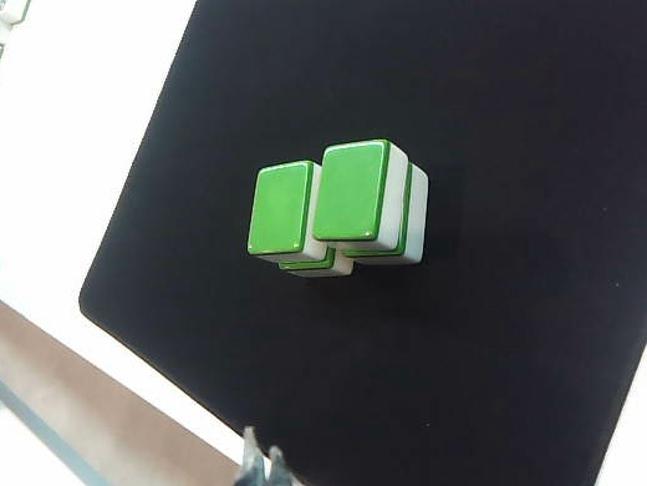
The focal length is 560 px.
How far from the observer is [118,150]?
18.15 inches

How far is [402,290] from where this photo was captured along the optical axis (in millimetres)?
265

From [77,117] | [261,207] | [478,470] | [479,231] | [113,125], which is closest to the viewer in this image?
[478,470]

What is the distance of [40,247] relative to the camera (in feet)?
1.63

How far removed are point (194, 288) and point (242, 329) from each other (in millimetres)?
52

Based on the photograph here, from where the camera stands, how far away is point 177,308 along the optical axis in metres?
0.36

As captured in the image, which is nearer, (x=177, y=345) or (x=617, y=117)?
(x=617, y=117)

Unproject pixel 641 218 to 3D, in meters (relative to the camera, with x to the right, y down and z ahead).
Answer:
(0.118, -0.009, 0.212)

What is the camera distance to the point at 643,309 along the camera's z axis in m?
0.20

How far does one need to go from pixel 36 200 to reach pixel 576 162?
475mm

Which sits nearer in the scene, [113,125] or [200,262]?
[200,262]

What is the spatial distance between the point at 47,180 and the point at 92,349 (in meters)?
0.20

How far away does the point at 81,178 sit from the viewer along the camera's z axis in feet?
1.59

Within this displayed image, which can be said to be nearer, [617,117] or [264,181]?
[617,117]

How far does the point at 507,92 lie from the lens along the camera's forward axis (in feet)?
0.85

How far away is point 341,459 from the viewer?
0.26 meters

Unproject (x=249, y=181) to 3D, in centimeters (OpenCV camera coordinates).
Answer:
(-4.6, -3.8, 34.9)

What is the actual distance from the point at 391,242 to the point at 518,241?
53 mm

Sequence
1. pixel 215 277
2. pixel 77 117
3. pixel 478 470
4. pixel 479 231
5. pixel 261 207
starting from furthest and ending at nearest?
pixel 77 117, pixel 215 277, pixel 261 207, pixel 479 231, pixel 478 470

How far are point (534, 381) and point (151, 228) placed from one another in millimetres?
278

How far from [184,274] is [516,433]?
22.5cm

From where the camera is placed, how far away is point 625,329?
20.6cm

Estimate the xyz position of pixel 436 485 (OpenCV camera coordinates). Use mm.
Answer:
(46, 99, 233)
